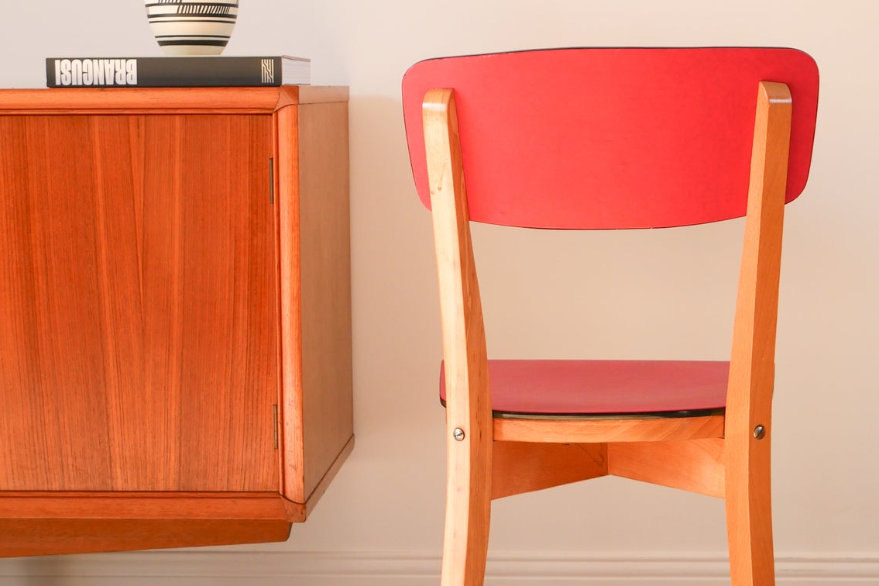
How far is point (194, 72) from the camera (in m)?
1.601
